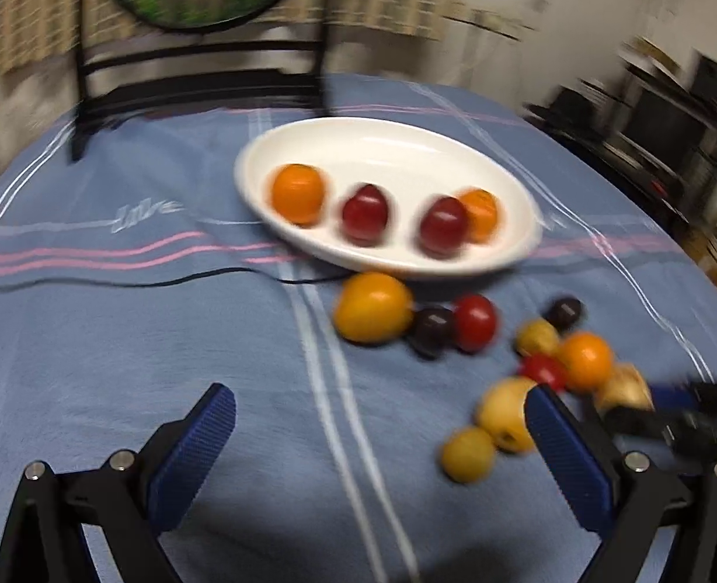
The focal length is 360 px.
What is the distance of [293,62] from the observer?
940 mm

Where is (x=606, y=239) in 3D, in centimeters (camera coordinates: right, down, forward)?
(27.0, -5.6, 32.2)

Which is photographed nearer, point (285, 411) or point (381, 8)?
point (285, 411)

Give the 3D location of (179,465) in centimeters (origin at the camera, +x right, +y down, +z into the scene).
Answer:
(-4.4, 4.2, 7.3)

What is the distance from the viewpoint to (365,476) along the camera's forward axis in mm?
144

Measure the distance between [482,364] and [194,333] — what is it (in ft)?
0.548

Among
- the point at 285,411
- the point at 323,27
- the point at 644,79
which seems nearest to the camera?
the point at 285,411

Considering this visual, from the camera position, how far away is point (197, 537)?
0.111 meters

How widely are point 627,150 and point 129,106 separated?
1.722 metres

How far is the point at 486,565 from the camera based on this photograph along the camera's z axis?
116 millimetres

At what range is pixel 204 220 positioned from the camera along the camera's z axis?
252 millimetres

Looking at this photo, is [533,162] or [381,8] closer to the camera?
[533,162]

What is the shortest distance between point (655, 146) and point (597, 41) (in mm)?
543

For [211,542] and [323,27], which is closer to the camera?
[211,542]

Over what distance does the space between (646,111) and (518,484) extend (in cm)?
165.6

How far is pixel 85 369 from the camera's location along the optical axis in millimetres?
152

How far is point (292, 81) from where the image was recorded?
0.432 m

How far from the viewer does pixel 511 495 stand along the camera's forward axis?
0.141 meters

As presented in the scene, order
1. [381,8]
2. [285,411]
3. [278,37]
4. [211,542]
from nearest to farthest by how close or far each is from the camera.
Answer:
[211,542]
[285,411]
[381,8]
[278,37]

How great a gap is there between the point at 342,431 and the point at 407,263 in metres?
0.097

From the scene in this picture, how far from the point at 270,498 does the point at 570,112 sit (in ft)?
4.612

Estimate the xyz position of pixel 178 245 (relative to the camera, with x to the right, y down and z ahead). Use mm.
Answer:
(-123, -31, 222)

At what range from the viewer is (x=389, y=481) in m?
0.144
